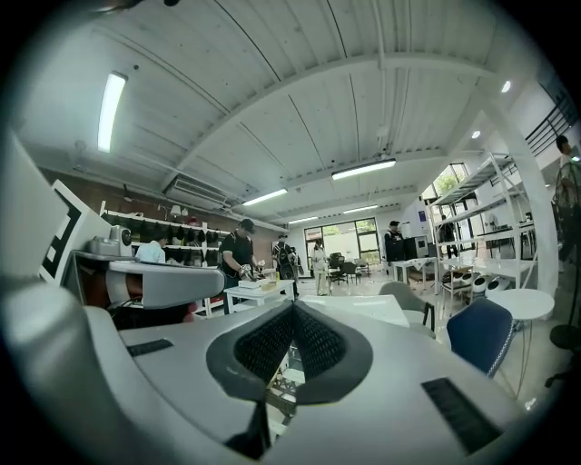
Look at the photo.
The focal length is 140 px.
the depth at the spot at pixel <284, 284>? Give it in m. Roughly is fine.
1.8
What's the camera's distance to the spot at pixel <256, 186>? Give it in m. Roughly is fine.
3.2
Estimate the true distance between the spot at pixel <257, 126> and the spot at pixel <369, 119>. Give it in m. Roughly is fine.
1.7
What's the depth to the spot at pixel <292, 185>? Give it in m. Roughly is fine.
3.1
Does the spot at pixel <369, 119> appear deeper in the image than the spot at pixel <358, 143>? Answer yes or no.
no
Depth estimate for the spot at pixel <354, 123>, please. Give it in m. Roughly is fine.
1.6
How far would I have to move to get from the spot at pixel <292, 185> to the spot at pixel <284, 284> in a straight line? Give it in m. Roughly is fine.
2.2
